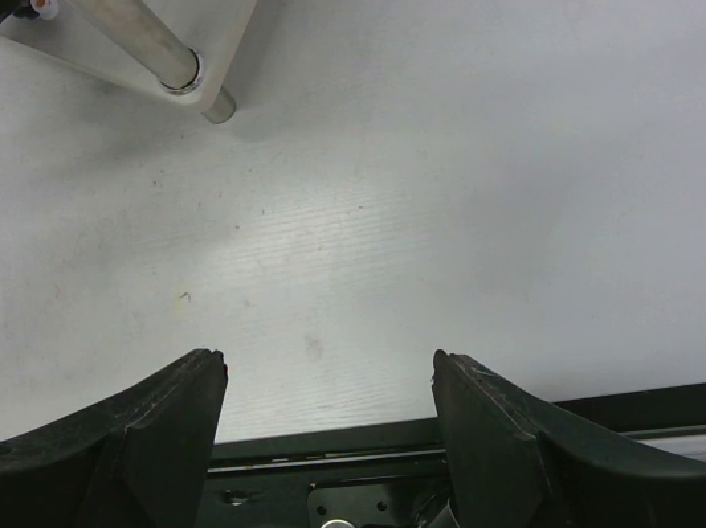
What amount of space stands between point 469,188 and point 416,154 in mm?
42

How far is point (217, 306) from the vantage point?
0.36 m

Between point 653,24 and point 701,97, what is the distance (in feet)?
0.18

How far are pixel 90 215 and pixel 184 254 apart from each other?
0.08 m

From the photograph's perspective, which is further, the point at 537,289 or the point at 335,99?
the point at 335,99

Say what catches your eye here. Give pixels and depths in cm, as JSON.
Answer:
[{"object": "shelf leg", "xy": [125, 27], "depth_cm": 23.3}]

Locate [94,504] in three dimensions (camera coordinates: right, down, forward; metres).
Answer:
(-0.035, 0.033, 0.068)

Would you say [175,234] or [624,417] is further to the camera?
[175,234]

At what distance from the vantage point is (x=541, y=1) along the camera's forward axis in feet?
1.13

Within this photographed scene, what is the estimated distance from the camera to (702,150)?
32.8 centimetres

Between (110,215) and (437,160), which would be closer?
(437,160)

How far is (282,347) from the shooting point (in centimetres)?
35.4

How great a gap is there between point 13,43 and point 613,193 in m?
0.39

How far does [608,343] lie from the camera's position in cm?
33.0

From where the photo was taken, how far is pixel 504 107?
0.34m

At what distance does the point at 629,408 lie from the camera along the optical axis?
0.33 m

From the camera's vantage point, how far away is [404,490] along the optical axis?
0.33m

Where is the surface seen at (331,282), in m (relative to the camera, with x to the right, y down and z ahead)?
(-0.015, 0.013, 0.352)
